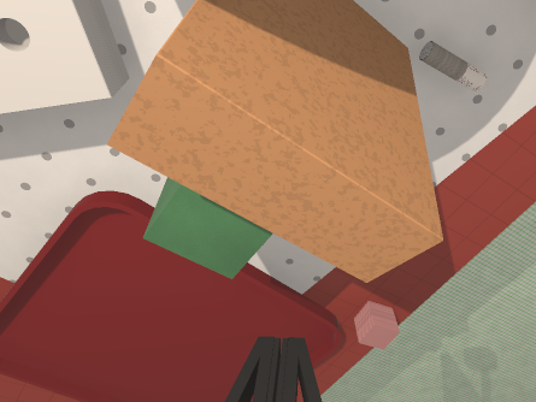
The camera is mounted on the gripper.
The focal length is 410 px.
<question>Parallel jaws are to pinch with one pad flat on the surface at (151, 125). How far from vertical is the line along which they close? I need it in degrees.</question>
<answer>15 deg.</answer>
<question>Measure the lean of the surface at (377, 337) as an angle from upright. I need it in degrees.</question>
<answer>90 deg.</answer>
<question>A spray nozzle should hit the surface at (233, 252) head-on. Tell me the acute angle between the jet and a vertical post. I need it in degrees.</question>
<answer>0 deg.</answer>
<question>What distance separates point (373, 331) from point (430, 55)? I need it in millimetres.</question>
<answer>268 millimeters.</answer>
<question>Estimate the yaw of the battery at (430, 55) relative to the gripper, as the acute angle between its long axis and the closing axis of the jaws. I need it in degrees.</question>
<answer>28 deg.</answer>
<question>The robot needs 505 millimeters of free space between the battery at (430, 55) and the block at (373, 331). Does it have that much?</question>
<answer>No.</answer>
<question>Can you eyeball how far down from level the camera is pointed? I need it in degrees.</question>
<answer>55 deg.</answer>
